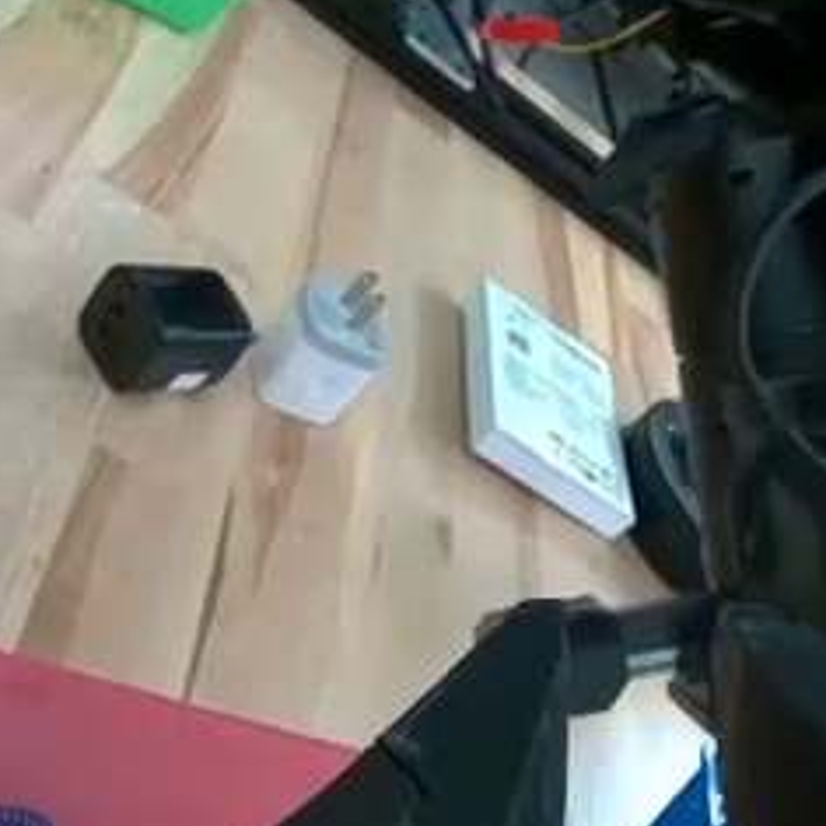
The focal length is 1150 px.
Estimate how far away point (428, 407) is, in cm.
47.1
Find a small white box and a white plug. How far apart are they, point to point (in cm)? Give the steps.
Small white box: pixel (540, 383), depth ≈ 51.3 cm
White plug: pixel (316, 362), depth ≈ 39.2 cm
Gap in the image plane ≈ 7.5 cm
Depth gap = 51.3 - 39.2 = 12.1 cm
Straight-line distance = sqrt(gap in the image plane^2 + depth gap^2) = sqrt(7.5^2 + 12.1^2) = 14.2 cm
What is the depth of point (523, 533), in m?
0.462
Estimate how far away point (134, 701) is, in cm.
21.4
